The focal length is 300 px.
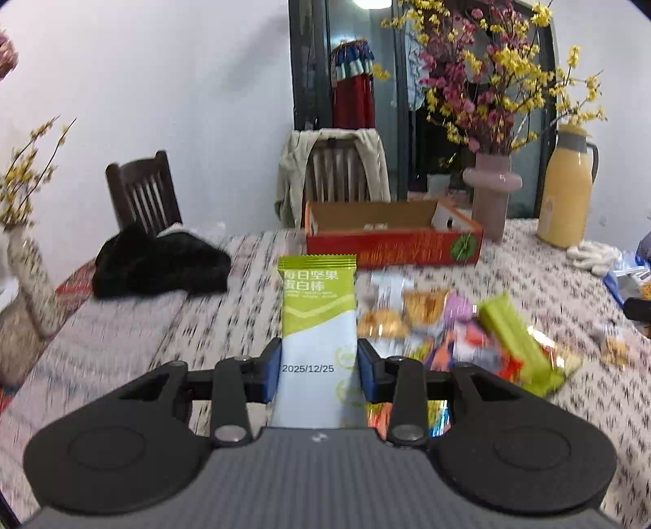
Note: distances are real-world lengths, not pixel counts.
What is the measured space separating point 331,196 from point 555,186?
1.019m

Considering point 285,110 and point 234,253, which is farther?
point 285,110

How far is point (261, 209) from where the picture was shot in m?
1.892

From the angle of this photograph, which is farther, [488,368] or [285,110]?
[285,110]

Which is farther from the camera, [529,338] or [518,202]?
[518,202]

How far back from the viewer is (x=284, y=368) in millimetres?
132

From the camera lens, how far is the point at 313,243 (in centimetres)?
49.1

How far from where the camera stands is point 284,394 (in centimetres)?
12.2

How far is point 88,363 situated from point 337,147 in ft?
4.328

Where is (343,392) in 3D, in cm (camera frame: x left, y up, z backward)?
(-1.0, -5.2, -12.3)

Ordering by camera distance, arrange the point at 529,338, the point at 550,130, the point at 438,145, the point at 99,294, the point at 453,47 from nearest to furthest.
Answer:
the point at 529,338 < the point at 99,294 < the point at 453,47 < the point at 550,130 < the point at 438,145

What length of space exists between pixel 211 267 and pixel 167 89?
109.5 cm

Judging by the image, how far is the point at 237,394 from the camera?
7.7 centimetres

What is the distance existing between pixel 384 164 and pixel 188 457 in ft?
4.767

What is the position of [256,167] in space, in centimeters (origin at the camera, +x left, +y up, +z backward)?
(39.8, 63.2, -178.3)

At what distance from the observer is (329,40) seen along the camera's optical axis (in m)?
1.528

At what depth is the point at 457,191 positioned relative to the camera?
3575 millimetres

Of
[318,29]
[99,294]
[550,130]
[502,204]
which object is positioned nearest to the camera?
[99,294]

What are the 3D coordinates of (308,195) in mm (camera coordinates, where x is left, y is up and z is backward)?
(58, 351, -1407)

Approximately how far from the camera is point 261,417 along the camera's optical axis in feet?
0.836

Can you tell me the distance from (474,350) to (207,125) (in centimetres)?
179.5

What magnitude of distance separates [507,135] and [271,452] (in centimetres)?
73.4

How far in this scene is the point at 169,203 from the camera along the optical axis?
1.075 meters
